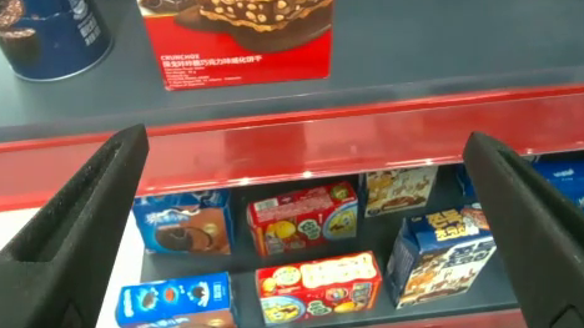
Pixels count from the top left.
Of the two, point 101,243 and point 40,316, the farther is point 101,243.
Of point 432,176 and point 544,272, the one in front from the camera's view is point 544,272.
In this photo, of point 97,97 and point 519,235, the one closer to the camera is point 519,235.
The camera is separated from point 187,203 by 21.1 inches.
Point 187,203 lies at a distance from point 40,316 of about 18.8 inches.
